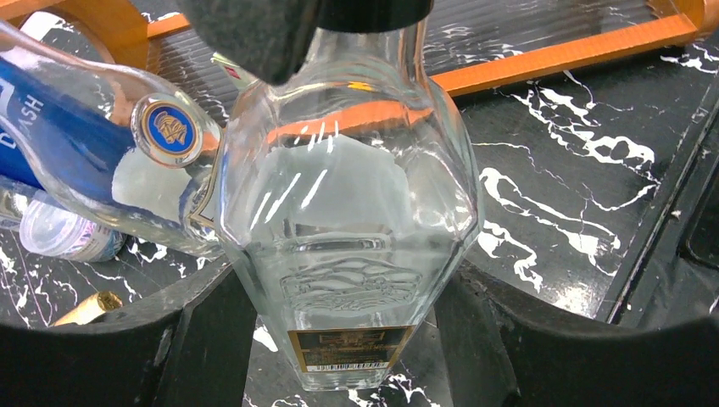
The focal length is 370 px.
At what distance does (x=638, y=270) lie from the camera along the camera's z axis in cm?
23.8

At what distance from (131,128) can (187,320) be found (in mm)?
130

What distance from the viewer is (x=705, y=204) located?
0.240m

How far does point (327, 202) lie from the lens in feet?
0.279

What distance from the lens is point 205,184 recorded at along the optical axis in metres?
0.210

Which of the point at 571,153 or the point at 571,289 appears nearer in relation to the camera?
the point at 571,289

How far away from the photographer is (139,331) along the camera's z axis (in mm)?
63

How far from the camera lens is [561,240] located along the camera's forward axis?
254 millimetres

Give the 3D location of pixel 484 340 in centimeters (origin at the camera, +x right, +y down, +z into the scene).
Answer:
(3.3, 3.4, 9.2)

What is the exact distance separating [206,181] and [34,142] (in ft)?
0.257

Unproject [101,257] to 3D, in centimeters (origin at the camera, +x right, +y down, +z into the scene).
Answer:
(-22.7, 4.5, 32.7)

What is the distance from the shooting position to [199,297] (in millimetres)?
90

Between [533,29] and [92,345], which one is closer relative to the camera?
[92,345]

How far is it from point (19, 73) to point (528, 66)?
311mm

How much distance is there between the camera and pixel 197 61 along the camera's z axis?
0.394 metres

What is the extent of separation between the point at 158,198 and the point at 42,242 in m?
0.186

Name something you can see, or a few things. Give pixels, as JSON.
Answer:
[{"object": "blue-labelled clear bottle", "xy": [59, 127]}]

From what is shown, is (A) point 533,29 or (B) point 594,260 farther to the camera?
(A) point 533,29
